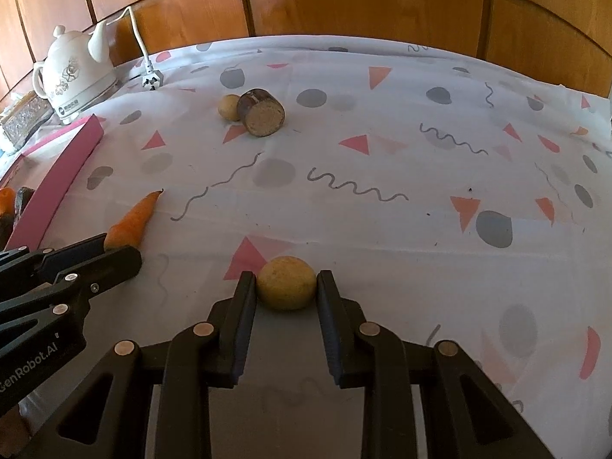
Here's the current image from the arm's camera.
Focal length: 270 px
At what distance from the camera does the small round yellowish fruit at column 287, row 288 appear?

10.6 cm

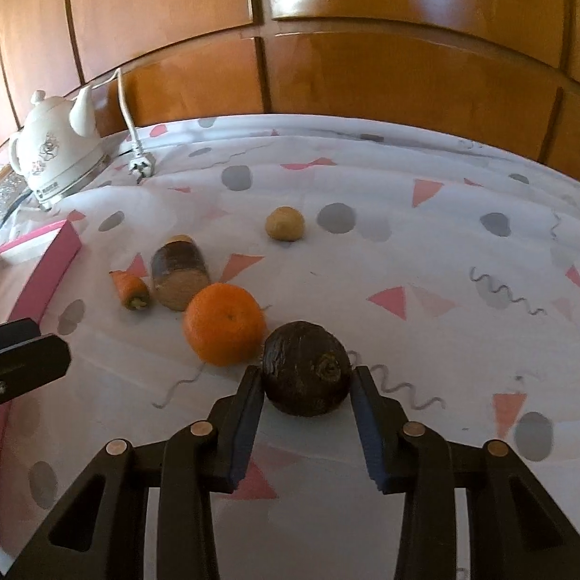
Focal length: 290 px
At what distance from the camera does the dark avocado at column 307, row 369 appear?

11.1 cm

